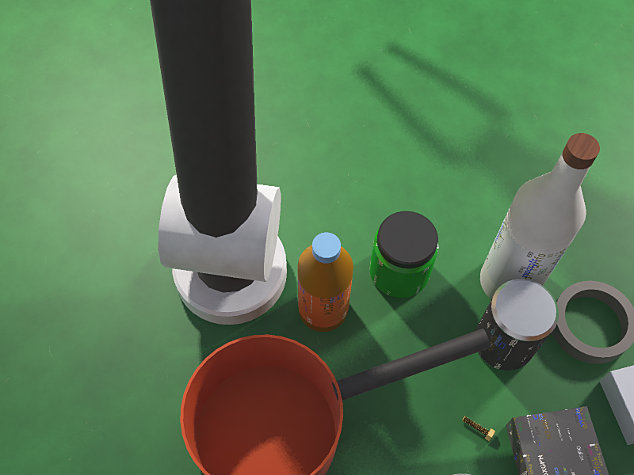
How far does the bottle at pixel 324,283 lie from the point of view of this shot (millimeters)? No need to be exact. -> 854 mm
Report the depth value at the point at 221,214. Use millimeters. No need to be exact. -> 811 mm
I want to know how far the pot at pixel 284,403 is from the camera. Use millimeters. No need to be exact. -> 922 mm
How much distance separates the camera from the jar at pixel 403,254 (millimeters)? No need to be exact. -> 910 mm
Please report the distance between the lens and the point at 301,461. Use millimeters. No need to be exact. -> 891 mm
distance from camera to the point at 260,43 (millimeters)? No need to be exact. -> 1178 mm
